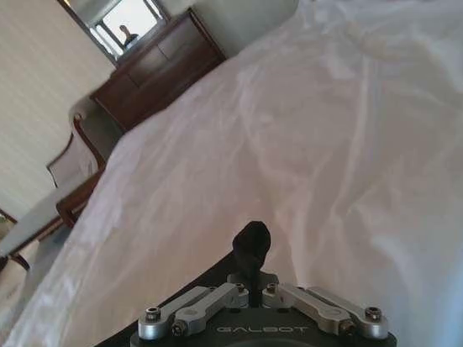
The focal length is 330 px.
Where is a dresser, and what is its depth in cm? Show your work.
Pixel: (166, 63)
Endpoints: (107, 112), (207, 31)
Apparent span = √((207 − 107)² + (112 − 31)²) = 129 px
Real span ≈ 110.0 cm
Distance = focal length × real span ÷ apparent span = 330 × 110.0 ÷ 129 = 281.4 cm
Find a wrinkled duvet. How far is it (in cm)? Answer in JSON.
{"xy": [351, 132], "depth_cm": 45.0}
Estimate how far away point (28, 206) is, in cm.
391.8
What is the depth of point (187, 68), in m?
2.763
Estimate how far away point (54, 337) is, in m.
0.549
